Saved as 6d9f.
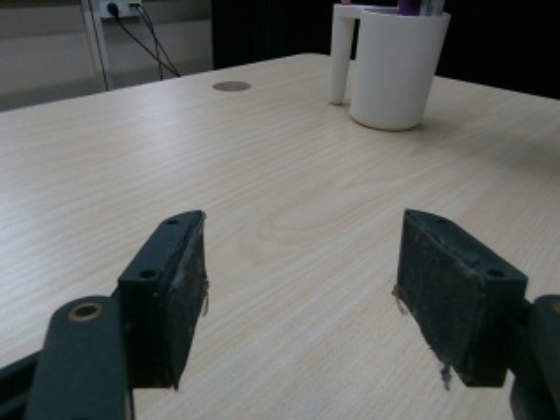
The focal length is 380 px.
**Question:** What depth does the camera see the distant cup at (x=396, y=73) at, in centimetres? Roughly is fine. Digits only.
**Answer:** 33

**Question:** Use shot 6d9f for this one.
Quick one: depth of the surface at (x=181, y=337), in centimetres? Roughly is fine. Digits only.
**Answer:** 8

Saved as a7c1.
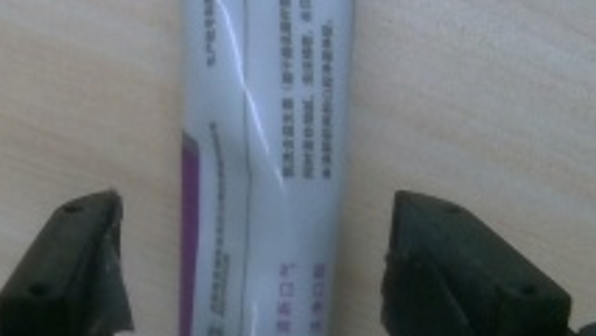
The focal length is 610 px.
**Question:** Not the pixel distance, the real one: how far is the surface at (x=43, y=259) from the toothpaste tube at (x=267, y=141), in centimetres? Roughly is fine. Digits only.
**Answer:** 5

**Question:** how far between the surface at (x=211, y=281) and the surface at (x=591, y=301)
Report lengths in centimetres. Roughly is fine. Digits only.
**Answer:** 9

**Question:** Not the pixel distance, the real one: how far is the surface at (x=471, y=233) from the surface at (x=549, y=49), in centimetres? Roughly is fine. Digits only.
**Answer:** 7

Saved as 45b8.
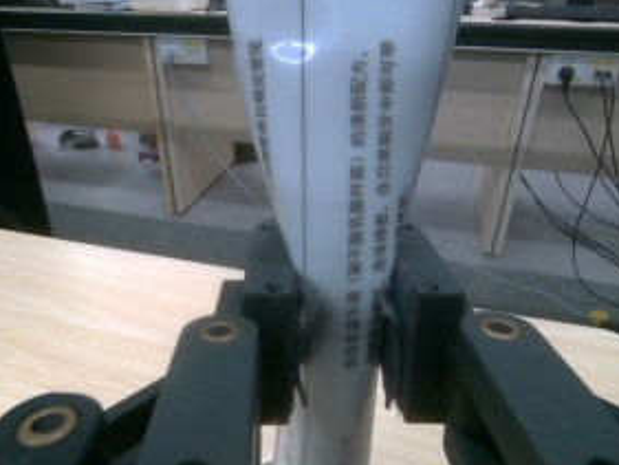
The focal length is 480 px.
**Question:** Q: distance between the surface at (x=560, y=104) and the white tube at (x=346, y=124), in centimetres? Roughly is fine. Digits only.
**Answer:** 153

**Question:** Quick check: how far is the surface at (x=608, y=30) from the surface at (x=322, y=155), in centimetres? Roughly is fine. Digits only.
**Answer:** 108

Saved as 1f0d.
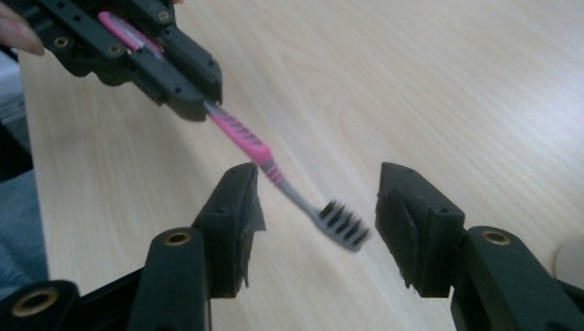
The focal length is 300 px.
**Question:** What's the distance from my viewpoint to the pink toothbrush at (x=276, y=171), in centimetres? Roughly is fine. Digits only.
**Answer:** 16

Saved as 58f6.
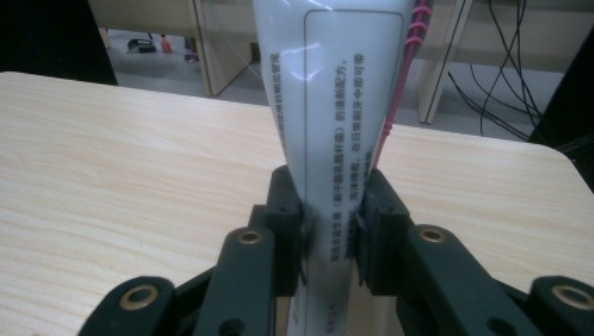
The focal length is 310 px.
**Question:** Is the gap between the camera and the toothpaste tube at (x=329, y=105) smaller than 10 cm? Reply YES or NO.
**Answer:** YES.

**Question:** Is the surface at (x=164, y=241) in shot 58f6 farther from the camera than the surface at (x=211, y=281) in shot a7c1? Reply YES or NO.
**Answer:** YES.

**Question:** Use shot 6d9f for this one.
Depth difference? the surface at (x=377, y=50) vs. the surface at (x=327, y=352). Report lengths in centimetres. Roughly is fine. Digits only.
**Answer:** 17

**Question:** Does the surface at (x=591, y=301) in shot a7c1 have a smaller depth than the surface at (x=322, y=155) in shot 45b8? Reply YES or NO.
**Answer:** NO.

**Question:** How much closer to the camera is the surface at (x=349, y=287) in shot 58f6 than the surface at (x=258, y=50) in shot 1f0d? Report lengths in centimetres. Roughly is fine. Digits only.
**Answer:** 20

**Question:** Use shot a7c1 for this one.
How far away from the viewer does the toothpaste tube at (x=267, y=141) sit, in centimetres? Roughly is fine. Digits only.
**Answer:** 12

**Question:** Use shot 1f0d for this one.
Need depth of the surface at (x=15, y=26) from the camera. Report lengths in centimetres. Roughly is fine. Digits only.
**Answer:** 13

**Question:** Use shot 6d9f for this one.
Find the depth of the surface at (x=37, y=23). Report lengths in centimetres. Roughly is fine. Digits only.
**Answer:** 131

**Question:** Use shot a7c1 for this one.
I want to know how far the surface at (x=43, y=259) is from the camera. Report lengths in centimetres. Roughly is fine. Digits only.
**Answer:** 8

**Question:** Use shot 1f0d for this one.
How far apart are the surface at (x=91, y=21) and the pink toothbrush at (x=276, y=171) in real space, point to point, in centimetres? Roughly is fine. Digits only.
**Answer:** 11

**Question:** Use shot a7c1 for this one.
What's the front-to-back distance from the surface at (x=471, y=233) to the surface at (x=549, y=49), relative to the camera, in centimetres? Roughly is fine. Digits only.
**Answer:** 5

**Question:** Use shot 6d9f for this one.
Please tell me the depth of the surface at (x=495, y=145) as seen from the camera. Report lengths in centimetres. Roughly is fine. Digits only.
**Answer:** 34

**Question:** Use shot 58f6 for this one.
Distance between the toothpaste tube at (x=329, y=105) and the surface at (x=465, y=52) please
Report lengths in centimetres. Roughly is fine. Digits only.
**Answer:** 152

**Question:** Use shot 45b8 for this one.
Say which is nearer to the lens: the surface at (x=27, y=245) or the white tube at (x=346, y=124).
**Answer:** white tube at (x=346, y=124)

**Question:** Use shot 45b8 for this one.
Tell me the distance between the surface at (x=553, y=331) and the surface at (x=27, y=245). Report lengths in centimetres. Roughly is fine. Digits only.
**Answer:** 54

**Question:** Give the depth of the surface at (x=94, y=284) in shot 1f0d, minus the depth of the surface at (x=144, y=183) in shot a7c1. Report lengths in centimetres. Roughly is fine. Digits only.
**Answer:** 5

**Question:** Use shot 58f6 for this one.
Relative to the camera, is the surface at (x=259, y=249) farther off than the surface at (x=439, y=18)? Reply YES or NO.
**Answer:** NO.

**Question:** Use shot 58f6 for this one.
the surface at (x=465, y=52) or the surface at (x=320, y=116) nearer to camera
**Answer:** surface at (x=320, y=116)

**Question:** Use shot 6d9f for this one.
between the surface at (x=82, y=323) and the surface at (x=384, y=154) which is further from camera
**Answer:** surface at (x=384, y=154)

